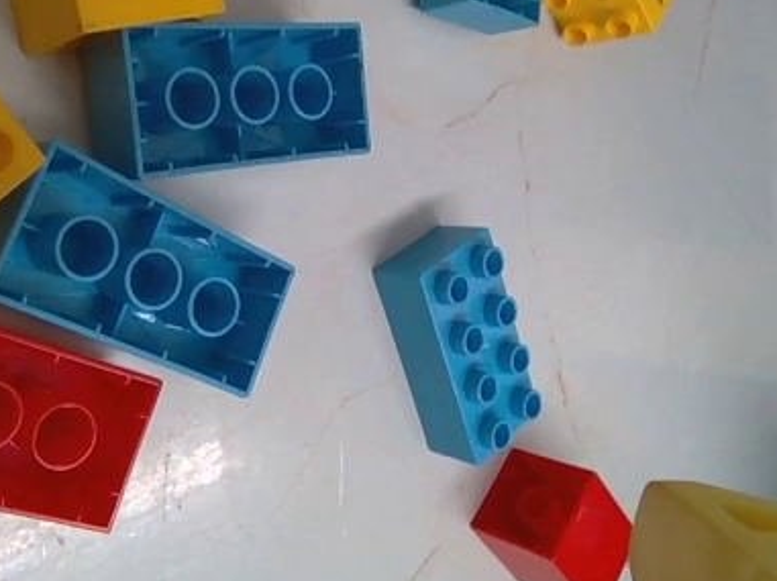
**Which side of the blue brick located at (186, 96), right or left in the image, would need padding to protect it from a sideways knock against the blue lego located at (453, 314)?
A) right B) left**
A

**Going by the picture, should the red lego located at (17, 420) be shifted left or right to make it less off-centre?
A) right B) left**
A

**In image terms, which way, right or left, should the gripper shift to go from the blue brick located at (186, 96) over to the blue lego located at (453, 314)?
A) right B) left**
A

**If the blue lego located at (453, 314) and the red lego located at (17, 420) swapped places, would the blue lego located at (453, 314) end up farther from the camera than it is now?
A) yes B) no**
B

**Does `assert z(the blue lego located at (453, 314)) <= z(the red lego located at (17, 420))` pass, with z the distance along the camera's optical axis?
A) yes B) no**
B

